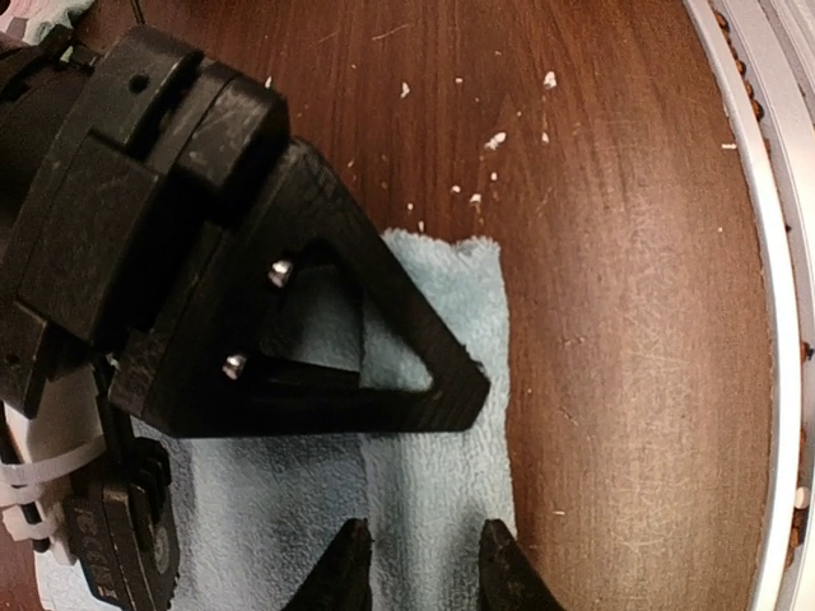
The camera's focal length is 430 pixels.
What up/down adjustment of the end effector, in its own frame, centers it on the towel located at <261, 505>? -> It's 2.3 cm down.
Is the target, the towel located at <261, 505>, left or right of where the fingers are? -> Left, as far as I can tell.
